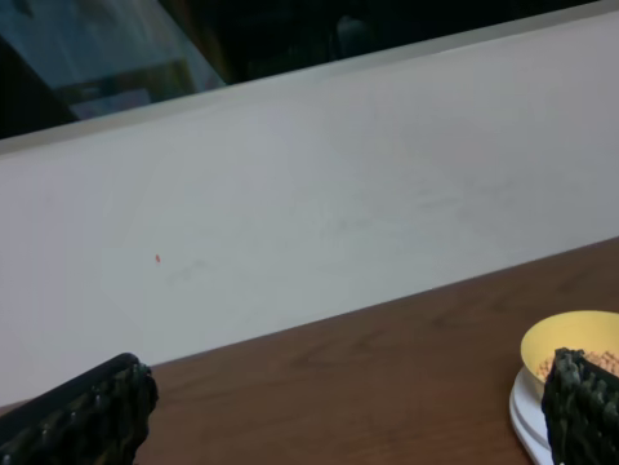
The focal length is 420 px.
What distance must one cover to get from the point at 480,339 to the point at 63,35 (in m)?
0.671

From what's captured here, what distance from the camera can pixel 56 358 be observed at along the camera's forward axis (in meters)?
0.665

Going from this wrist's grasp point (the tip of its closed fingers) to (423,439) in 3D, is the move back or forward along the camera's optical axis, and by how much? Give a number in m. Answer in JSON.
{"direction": "forward", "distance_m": 0.299}

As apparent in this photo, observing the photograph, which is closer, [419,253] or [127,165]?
[127,165]

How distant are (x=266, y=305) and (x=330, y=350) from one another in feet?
0.443

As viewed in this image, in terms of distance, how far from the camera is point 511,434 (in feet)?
1.213

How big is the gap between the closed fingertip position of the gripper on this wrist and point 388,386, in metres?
0.419

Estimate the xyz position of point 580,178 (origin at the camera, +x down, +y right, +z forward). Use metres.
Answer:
(-0.088, 0.442, 0.638)

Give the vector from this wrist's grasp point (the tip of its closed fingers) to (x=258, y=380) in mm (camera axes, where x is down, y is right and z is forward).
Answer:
(161, -75, 465)

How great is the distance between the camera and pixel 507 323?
529 millimetres

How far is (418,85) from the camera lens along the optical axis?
23.15 inches

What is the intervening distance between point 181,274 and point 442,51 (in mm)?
499

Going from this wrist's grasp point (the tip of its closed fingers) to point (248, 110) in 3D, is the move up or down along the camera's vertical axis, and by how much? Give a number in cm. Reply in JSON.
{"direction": "up", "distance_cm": 20.1}

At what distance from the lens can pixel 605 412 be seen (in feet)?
0.230

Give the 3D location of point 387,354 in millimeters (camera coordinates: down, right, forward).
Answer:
(159, 103, 539)

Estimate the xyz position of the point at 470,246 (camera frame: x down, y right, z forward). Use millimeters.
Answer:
(22, 260, 656)

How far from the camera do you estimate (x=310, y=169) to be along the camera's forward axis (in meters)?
0.610

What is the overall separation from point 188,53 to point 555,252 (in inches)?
25.50

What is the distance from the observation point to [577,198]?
0.646 meters

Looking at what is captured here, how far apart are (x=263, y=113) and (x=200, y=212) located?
0.167 meters

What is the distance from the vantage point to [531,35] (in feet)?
1.894

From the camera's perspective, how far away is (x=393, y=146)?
0.608m

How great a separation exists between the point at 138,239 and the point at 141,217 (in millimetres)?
33

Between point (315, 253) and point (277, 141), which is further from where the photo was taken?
point (315, 253)
